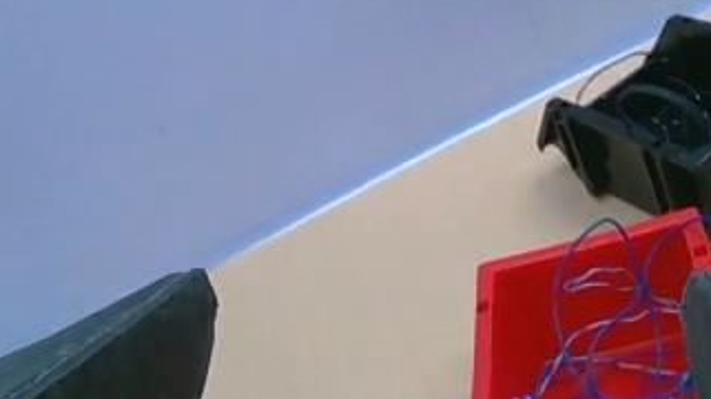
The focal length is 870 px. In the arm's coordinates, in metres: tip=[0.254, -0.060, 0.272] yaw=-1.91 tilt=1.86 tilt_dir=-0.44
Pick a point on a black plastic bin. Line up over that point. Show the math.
Black plastic bin: pixel (634, 151)
Where the gripper would land: below the picture
Error right in the picture ≈ 0.032 m
Error up in the picture ≈ 0.328 m
Picture right, in the arm's axes = (cos(yaw), sin(yaw)) = (cos(-1.91), sin(-1.91)) = (-0.333, -0.943)
Picture up, in the arm's axes = (-sin(yaw), cos(yaw)) = (0.943, -0.333)
Move = error right × picture right + error up × picture up = 0.032 × (-0.333, -0.943) + 0.328 × (0.943, -0.333) = (0.299, -0.139) m
Target = tip + move = (0.254, -0.060) + (0.299, -0.139) = (0.553, -0.199) m
Distance to move = √(0.299² + (-0.139)²) = 0.330 m
Lined up before moving (within 0.02 m)? 0.330 ≥ 0.02, so no
